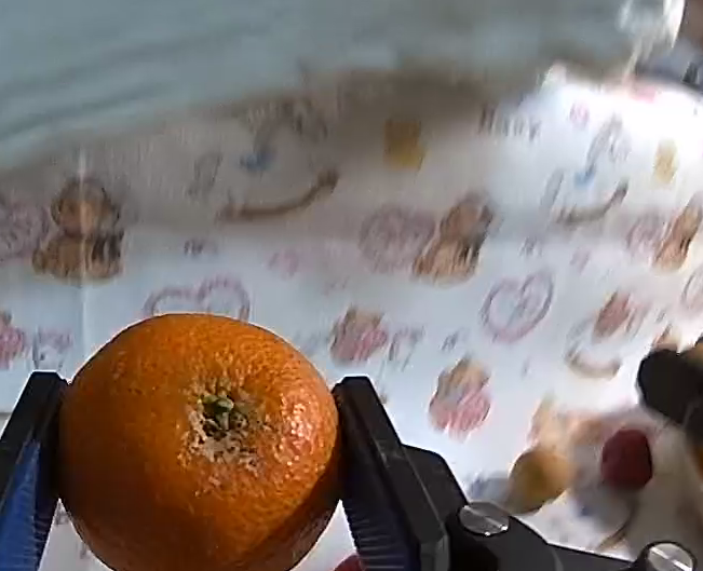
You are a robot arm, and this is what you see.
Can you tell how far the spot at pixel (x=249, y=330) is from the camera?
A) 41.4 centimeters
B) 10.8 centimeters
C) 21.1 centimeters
B)
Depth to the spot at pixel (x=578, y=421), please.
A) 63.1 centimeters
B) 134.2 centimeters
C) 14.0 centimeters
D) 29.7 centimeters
D)
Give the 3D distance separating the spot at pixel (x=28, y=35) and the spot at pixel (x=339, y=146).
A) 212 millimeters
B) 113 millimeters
B)
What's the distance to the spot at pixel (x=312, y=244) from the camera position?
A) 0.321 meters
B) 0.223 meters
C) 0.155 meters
B)
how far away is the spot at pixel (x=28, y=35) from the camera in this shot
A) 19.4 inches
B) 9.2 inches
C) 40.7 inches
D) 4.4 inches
D)
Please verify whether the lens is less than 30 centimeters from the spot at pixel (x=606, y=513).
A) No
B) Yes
B)
